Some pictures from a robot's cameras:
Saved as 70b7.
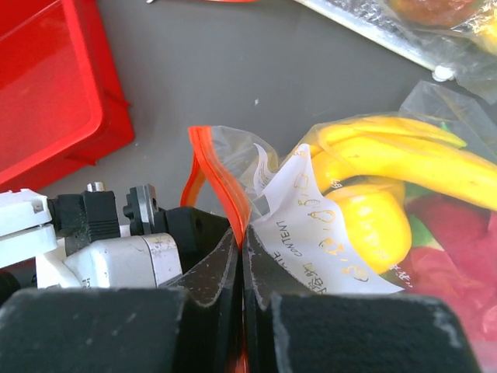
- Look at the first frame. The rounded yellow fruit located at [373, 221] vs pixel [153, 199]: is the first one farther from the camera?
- Yes.
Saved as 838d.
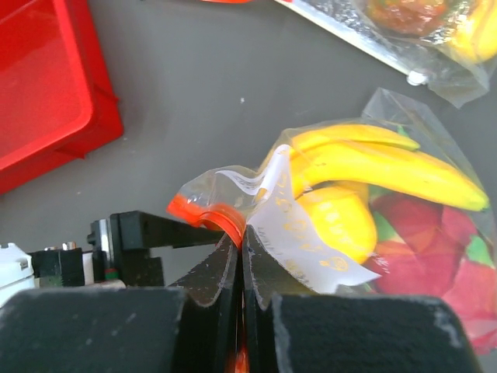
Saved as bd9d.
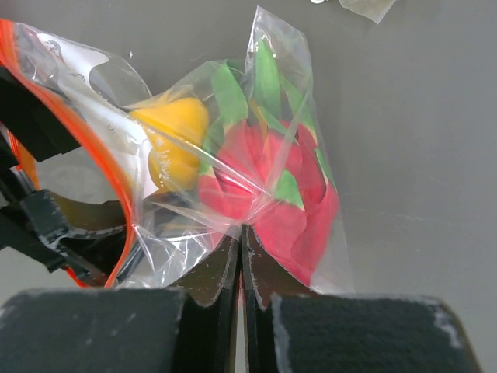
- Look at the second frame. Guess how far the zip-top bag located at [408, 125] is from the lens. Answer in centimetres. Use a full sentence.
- As far as I can tell, the zip-top bag located at [408, 125] is 29.7 cm from the camera.
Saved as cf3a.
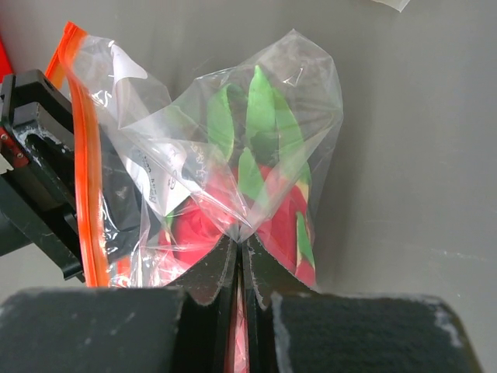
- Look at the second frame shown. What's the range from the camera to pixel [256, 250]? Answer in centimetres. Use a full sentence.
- The range from the camera to pixel [256, 250] is 11.4 cm.
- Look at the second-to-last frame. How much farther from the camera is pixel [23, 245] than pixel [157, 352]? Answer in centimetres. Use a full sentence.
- Pixel [23, 245] is farther from the camera than pixel [157, 352] by 12.6 cm.
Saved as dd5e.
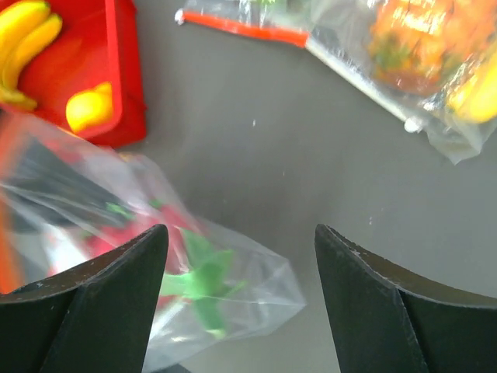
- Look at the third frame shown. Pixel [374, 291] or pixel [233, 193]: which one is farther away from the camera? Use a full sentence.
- Of pixel [374, 291] and pixel [233, 193], the one farther from the camera is pixel [374, 291].
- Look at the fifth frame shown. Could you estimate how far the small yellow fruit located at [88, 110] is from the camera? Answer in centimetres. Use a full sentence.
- The small yellow fruit located at [88, 110] is at a depth of 37.9 cm.
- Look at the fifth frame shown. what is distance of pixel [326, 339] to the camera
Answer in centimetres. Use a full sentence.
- Pixel [326, 339] is at a depth of 31.6 cm.
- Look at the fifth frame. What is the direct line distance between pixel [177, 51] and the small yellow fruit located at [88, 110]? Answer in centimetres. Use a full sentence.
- The small yellow fruit located at [88, 110] lies at a distance from pixel [177, 51] of about 15.7 cm.
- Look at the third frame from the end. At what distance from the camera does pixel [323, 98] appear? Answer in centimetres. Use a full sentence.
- Seen from the camera, pixel [323, 98] lies at a depth of 25.4 cm.
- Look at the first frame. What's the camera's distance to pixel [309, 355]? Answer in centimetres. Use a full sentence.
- The camera sees pixel [309, 355] at a depth of 3.0 cm.
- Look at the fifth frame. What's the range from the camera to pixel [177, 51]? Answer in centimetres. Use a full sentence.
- The scene depth at pixel [177, 51] is 44.7 cm.
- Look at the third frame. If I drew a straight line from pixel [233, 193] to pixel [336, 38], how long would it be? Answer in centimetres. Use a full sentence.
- The distance separating pixel [233, 193] and pixel [336, 38] is roughly 17.2 cm.
